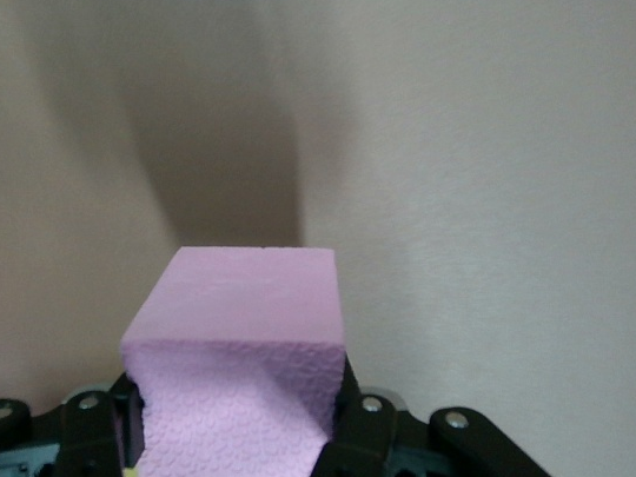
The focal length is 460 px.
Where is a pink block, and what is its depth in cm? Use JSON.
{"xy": [232, 346], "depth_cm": 11.9}
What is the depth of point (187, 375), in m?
0.12
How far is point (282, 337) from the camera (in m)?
0.12
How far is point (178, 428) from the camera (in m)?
0.13
